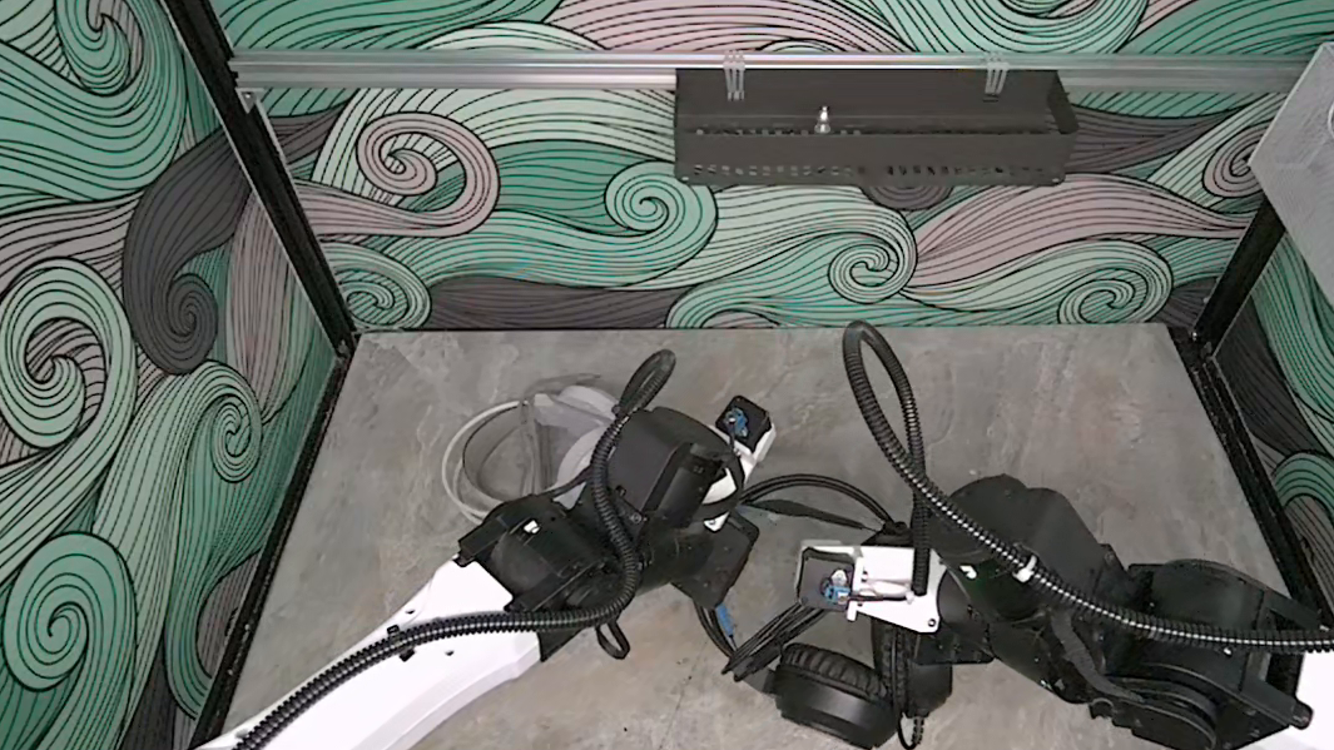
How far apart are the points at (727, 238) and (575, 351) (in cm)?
25.7
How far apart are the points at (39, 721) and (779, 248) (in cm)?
90.1
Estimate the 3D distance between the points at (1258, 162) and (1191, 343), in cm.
32.8
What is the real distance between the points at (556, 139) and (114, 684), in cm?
71.5
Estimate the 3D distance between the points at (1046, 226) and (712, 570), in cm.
74.2
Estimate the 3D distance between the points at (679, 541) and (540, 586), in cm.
13.9
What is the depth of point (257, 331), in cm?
108.1
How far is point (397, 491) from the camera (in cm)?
108.6
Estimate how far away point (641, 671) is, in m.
0.932
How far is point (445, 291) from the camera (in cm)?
122.6
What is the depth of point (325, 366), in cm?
125.9
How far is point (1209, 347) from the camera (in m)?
1.288
